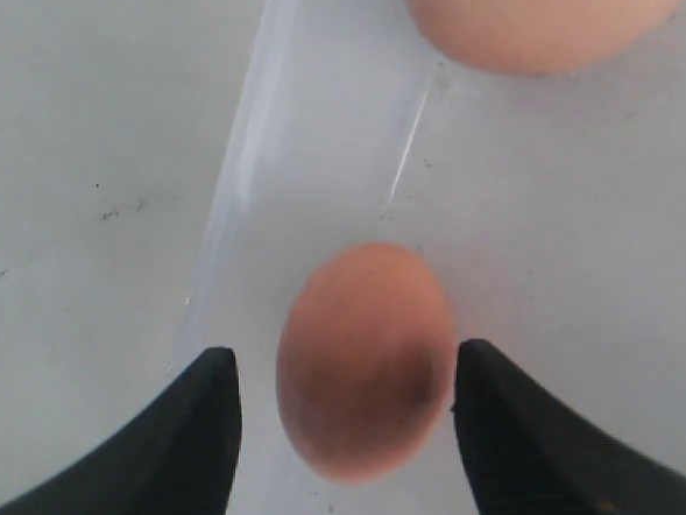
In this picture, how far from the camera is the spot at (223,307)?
Approx. 221 millimeters.
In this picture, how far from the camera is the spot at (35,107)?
Approx. 317 millimeters.
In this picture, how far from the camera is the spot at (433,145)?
Approx. 165 millimeters.
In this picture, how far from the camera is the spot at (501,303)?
Approx. 152 millimeters.
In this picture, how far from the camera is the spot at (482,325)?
Approx. 156 millimeters.
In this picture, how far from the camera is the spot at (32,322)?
Approx. 314 millimeters.
